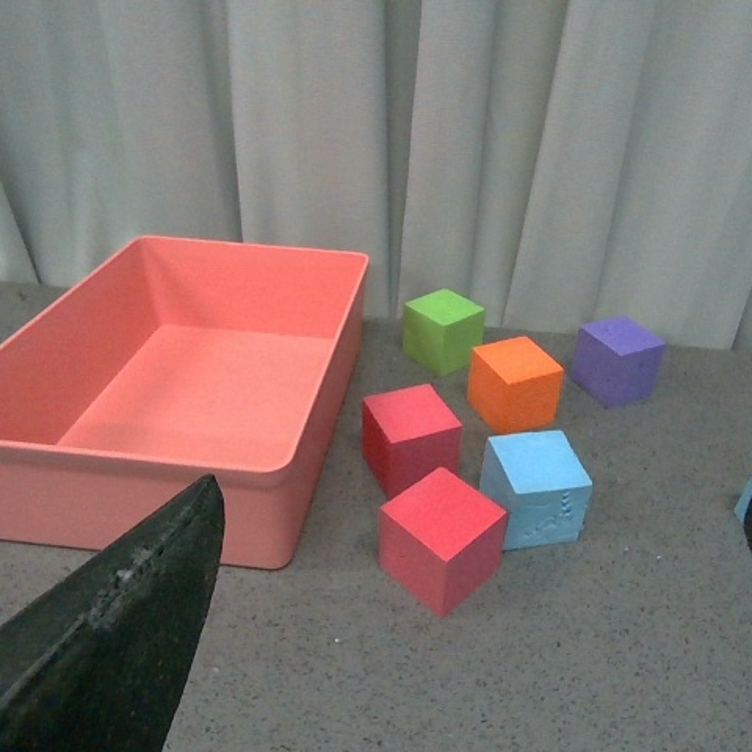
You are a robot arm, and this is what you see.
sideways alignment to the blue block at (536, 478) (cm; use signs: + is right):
+7.1
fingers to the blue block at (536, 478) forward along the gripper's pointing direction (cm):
26.4
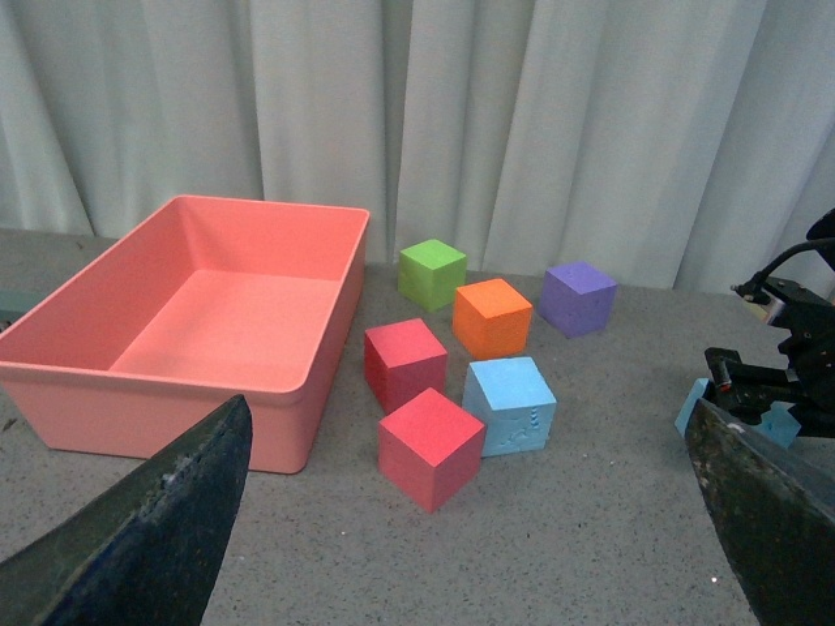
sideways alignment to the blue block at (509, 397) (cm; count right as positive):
+6.8
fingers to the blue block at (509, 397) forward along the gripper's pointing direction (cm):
26.4
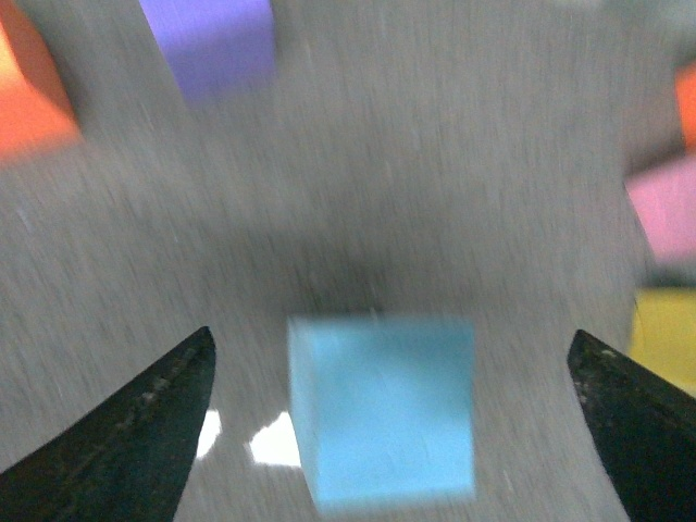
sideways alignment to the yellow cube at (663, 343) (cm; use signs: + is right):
+20.8
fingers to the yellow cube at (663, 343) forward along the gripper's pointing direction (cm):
15.1
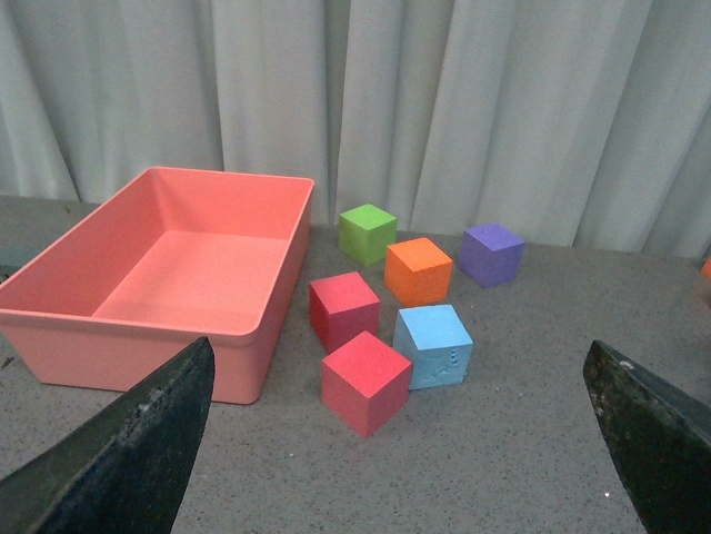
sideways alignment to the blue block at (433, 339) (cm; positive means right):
+6.8
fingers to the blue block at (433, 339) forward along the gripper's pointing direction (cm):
26.2
